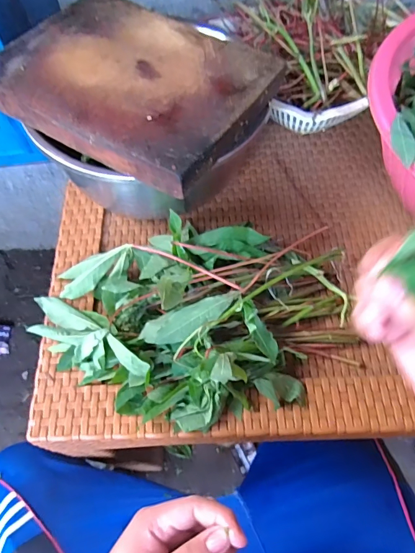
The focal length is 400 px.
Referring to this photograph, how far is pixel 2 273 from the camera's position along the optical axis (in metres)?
1.393

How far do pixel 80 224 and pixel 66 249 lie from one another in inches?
1.74

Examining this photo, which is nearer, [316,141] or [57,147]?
[57,147]

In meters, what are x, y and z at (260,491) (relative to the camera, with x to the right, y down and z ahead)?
(0.072, 0.292, 0.527)

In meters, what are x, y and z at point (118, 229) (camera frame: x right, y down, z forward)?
(-0.127, -0.066, 0.578)

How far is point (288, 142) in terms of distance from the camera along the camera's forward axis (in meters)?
0.657

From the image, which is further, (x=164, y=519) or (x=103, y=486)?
(x=103, y=486)

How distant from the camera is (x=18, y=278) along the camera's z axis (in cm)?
141.7

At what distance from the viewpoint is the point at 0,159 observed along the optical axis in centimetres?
70.4

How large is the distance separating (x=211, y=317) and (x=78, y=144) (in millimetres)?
238

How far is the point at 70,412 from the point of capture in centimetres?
43.9

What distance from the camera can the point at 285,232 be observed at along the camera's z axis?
568 mm

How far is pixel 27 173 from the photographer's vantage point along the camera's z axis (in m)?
1.139

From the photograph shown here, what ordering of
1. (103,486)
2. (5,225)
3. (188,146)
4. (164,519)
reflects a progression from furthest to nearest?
(5,225), (103,486), (188,146), (164,519)

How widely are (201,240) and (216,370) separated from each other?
18.2cm

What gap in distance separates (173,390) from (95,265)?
0.601 ft

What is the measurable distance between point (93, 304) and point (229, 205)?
0.790 feet

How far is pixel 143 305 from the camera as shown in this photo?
1.587 ft

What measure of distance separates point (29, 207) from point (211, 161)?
0.980m

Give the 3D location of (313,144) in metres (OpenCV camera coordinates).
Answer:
(0.166, -0.204, 0.656)

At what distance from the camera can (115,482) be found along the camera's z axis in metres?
0.539

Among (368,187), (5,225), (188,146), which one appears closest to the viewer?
(188,146)

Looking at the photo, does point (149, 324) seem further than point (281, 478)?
No
